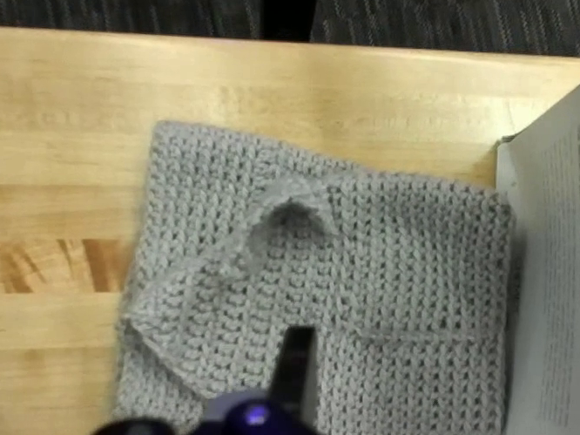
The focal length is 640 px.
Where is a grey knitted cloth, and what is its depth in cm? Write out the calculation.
Position in the image: (340, 273)
Opposite edges: (130, 266), (507, 336)
Size in the image = √((507 - 130)² + (336 - 266)²) = 383 px
True size ≈ 18.4 cm
Distance from the camera = focal length · true size / size in the image = 640 · 18.4 / 383 = 30.7 cm
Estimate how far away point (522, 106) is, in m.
0.352
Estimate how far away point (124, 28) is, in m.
1.173
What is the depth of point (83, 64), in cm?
31.5
